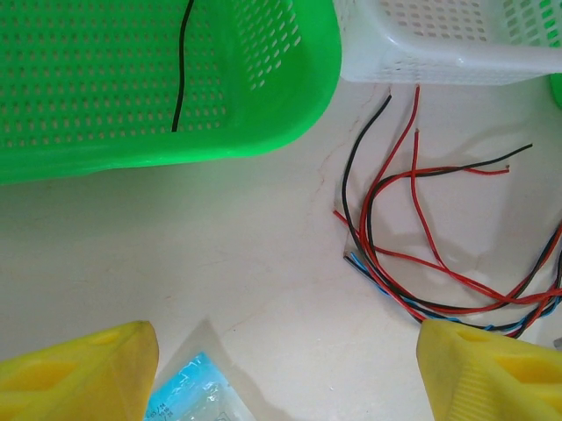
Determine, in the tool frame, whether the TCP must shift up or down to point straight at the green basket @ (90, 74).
up

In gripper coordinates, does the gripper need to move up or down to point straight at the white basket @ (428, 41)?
up

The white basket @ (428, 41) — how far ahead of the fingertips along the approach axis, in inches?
5.7 in

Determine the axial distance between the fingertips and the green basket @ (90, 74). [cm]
18.3 cm

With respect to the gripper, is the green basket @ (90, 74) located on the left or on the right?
left

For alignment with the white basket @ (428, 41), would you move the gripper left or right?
right

